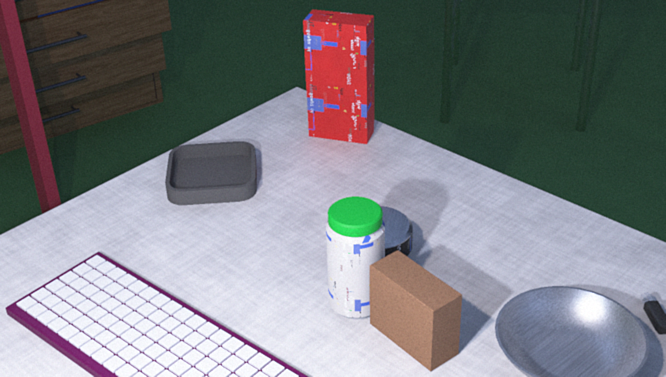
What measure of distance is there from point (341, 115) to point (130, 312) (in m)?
0.45

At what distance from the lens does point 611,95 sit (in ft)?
9.10

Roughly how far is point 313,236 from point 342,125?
23.2 cm

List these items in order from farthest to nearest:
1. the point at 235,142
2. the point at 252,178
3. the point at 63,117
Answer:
1. the point at 63,117
2. the point at 235,142
3. the point at 252,178

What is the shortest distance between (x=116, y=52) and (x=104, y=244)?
1.48m

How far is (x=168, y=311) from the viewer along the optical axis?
1.01 meters

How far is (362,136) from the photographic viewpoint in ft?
4.33

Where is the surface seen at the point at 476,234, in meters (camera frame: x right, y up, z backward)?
(0.176, -0.056, -1.140)

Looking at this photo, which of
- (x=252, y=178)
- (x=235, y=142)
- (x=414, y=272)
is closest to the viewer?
(x=414, y=272)

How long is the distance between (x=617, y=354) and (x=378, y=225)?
0.28 metres

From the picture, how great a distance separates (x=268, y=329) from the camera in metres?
1.01

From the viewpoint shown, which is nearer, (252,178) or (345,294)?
(345,294)

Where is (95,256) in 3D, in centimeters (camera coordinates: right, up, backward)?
(-28.1, -8.0, -109.6)

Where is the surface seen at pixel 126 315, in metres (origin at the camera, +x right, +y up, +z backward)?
(-0.225, -0.138, -1.008)

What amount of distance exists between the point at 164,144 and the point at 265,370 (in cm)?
175.3

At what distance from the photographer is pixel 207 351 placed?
0.96 m

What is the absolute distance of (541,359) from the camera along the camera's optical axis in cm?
95.2

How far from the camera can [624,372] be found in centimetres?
91.4

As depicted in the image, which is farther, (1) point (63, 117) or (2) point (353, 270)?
(1) point (63, 117)

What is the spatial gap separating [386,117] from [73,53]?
2.934 ft

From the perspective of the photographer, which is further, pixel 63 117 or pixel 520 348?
pixel 63 117

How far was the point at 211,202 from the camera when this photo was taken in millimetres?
1211

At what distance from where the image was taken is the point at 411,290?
0.93 metres
